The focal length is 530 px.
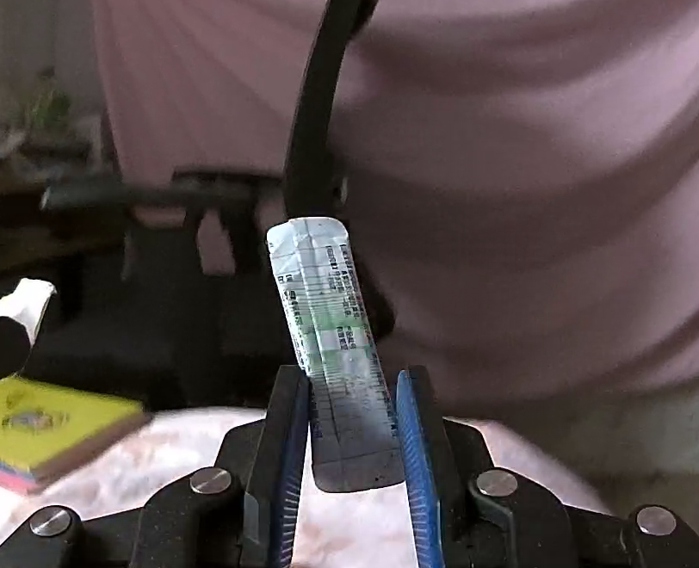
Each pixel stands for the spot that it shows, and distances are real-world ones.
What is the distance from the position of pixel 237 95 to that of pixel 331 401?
40.16 inches

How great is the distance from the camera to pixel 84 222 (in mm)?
1046

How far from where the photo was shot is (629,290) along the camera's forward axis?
94.0 centimetres

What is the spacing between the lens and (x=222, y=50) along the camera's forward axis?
1.018 m

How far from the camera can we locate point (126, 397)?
58.3cm

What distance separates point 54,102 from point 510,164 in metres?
1.012

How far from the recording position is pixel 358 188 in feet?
3.320

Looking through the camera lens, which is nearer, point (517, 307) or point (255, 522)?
point (255, 522)

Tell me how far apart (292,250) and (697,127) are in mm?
1019

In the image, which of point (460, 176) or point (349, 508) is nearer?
point (349, 508)

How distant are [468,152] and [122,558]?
3.184ft

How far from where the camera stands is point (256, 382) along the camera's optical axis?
62.0cm

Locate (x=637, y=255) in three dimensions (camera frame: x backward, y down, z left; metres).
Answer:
(-0.926, -0.048, -0.563)

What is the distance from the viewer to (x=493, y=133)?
94.6 cm

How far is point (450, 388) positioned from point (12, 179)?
3.102ft

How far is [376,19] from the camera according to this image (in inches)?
36.52

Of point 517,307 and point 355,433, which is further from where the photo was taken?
point 517,307

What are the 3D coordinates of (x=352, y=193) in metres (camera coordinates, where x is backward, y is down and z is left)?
(-1.018, -0.176, -0.006)

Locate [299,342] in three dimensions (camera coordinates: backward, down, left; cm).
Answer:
(-13.5, 1.5, 1.3)

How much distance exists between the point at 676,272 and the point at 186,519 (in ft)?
3.498

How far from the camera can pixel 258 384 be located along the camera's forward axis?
621 mm

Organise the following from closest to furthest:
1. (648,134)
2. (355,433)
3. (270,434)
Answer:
(270,434) → (355,433) → (648,134)

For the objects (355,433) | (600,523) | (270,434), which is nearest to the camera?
(600,523)
